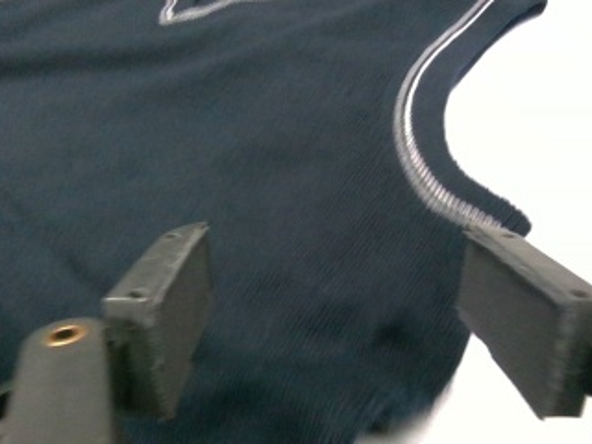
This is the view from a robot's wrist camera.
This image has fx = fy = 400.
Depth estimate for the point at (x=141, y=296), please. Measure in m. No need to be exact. 0.07 metres.
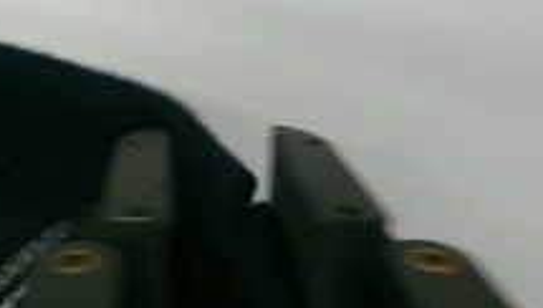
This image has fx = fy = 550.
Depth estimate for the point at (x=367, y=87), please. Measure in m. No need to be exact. 0.15 metres.
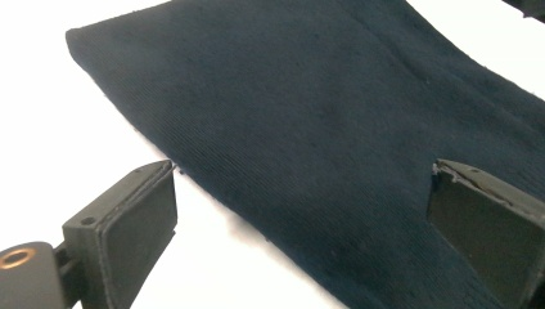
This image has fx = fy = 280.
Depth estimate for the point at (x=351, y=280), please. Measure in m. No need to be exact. 0.13 metres.
